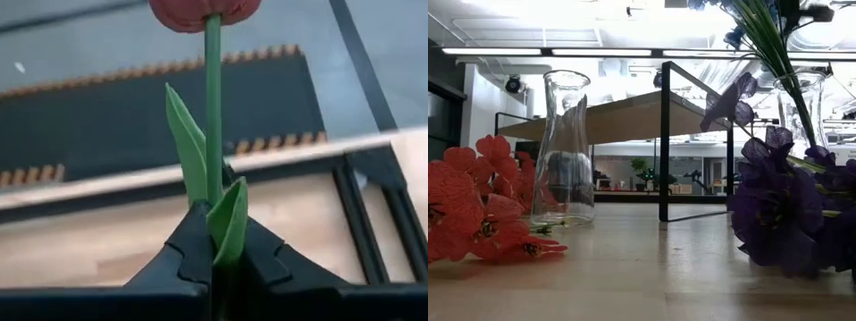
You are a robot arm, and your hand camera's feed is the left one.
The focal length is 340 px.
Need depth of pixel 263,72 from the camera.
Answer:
1.43 metres
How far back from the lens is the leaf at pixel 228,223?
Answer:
0.09 metres
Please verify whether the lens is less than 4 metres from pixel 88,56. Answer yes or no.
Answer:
yes
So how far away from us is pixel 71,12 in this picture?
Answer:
1.67 metres
